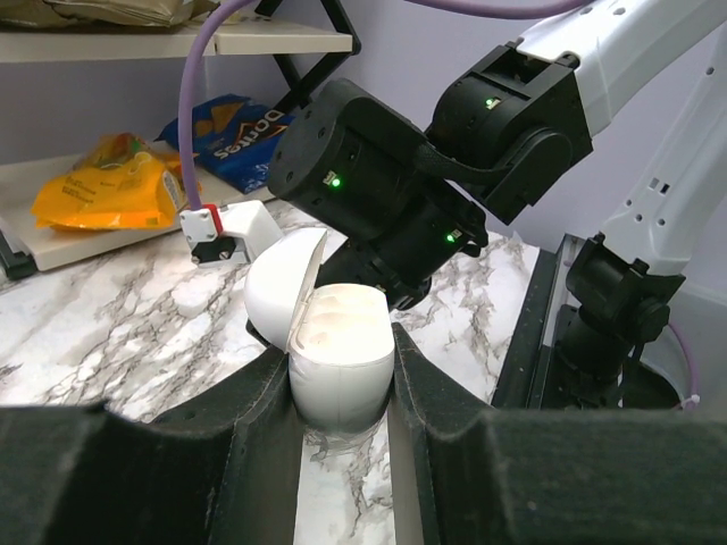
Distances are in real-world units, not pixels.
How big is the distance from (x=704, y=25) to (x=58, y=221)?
560 millimetres

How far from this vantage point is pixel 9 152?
1.983 ft

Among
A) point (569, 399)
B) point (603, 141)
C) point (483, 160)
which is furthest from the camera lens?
point (603, 141)

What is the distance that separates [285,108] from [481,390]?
617 millimetres

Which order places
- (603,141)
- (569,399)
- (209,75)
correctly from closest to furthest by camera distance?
1. (569,399)
2. (603,141)
3. (209,75)

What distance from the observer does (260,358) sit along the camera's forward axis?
10.9 centimetres

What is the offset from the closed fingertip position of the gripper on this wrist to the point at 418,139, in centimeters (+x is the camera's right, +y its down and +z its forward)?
(3.3, -9.0, 7.9)

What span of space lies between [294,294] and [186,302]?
1.373 ft

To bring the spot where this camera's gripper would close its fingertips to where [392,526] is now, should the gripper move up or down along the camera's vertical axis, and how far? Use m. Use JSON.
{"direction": "down", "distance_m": 0.160}

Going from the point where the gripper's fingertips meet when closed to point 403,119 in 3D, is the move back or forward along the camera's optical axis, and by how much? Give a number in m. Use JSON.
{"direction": "forward", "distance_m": 0.075}

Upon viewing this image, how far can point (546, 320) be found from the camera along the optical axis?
547 mm

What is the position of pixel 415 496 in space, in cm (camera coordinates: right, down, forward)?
(0.7, 3.3, 6.6)

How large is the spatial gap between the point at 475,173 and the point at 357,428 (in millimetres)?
169

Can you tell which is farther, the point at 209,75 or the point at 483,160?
the point at 209,75

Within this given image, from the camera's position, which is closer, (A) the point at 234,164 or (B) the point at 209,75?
(A) the point at 234,164

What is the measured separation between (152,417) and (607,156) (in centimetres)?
67.4

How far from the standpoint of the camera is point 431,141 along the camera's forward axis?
28.3 cm

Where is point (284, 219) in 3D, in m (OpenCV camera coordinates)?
(-0.120, -0.085, 0.650)

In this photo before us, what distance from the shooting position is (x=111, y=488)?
0.123 ft

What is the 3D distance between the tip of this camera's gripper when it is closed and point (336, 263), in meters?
0.142

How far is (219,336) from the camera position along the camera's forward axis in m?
0.443

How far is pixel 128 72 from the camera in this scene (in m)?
0.708

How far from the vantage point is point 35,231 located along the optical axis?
489mm

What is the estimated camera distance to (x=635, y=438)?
0.110 ft

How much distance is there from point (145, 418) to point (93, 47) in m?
0.333

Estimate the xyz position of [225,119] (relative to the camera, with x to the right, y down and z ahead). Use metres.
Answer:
(-0.239, -0.267, 0.749)

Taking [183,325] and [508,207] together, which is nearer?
[508,207]
